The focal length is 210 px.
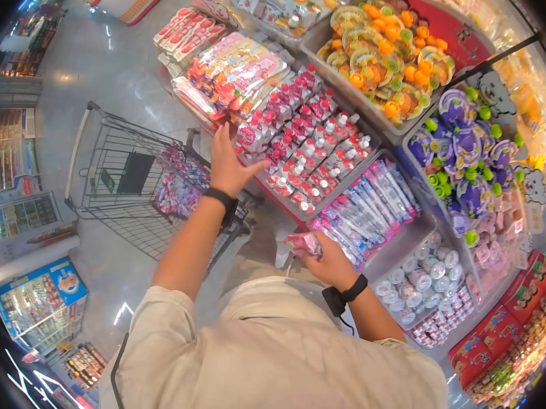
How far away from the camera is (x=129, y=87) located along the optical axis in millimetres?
1374

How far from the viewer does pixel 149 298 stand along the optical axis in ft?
0.852

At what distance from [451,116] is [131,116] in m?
1.960

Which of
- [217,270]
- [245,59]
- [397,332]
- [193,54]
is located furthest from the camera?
[217,270]

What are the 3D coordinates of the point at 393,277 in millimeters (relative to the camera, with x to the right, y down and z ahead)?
(370, 224, 535)

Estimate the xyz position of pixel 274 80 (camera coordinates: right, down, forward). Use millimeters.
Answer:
(5, -325, 481)

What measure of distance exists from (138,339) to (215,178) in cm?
34.0

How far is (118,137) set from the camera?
0.646m

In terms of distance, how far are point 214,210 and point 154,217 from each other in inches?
31.41

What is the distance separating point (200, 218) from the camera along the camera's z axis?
38.2cm

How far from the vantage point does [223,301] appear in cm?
56.7

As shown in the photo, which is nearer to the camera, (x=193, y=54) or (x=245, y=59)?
(x=245, y=59)

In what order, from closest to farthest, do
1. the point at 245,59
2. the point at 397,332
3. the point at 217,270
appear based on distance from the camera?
the point at 397,332
the point at 245,59
the point at 217,270

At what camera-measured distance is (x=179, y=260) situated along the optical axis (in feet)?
1.091

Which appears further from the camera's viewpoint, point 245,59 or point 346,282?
point 245,59

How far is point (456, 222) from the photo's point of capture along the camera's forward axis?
1.117ft

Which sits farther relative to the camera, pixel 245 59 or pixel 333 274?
pixel 245 59

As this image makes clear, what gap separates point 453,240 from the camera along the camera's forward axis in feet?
1.560

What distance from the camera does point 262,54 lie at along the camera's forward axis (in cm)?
45.0

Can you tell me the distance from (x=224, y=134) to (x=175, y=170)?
2.078 ft

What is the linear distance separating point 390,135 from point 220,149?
0.444 metres

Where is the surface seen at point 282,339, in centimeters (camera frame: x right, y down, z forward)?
(1.4, 19.2, 25.3)

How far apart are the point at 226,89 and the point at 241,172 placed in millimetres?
238
